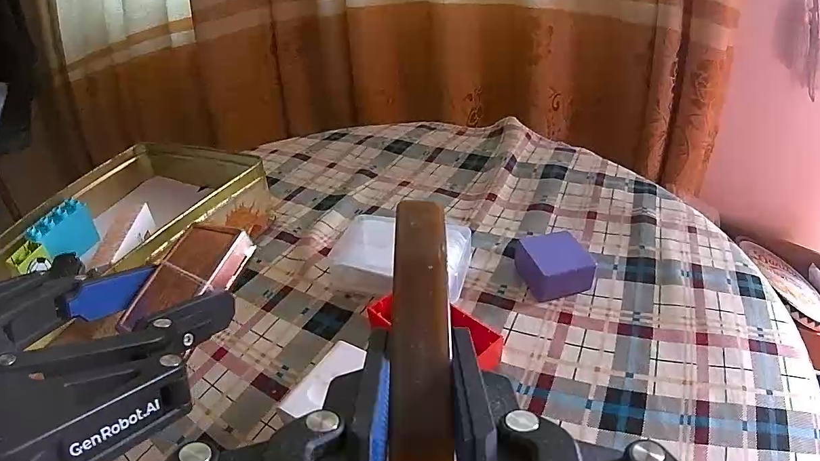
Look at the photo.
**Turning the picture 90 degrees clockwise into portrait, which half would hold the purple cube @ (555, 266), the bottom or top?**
bottom

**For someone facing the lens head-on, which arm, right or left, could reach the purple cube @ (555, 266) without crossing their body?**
left

